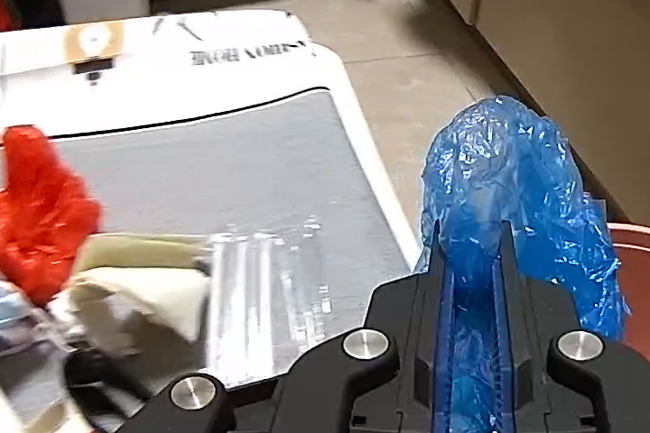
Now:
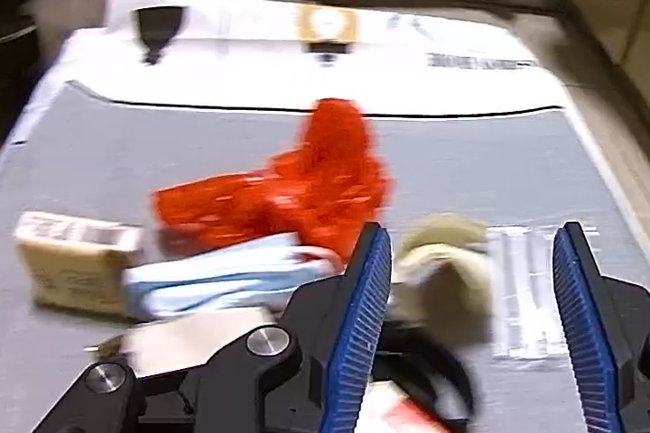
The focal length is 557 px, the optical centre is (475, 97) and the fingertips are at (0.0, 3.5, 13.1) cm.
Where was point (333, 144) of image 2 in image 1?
[18, 173]
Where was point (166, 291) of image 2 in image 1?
out of view
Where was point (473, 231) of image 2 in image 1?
[168, 245]
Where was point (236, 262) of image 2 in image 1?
out of view
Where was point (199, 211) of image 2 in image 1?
out of view
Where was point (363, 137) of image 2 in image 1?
[50, 161]
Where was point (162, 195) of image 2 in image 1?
out of view
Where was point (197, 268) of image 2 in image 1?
out of view
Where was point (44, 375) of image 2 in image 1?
out of view
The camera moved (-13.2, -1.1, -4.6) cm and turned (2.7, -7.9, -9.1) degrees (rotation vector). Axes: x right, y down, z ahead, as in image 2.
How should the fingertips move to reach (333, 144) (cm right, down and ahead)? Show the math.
Same point in image 1: (18, 173)
Lens distortion: too large to triangulate
Depth ≈ 29.1 cm
Right of the camera ≈ -7.6 cm
Down from the camera ≈ 2.5 cm
From the fingertips = (right, down, depth) - fingertips = (-7.6, 2.5, 29.1) - (0.0, 3.5, 13.1) = (-7.6, -1.0, 16.0) cm
Between the fingers? no
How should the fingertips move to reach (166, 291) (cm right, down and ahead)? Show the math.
Same point in image 1: out of view, so can't triangulate
Depth ≈ 21.4 cm
Right of the camera ≈ -14.0 cm
Down from the camera ≈ 8.8 cm
From the fingertips = (right, down, depth) - fingertips = (-14.0, 8.8, 21.4) - (0.0, 3.5, 13.1) = (-14.0, 5.3, 8.3) cm
Between the fingers? no
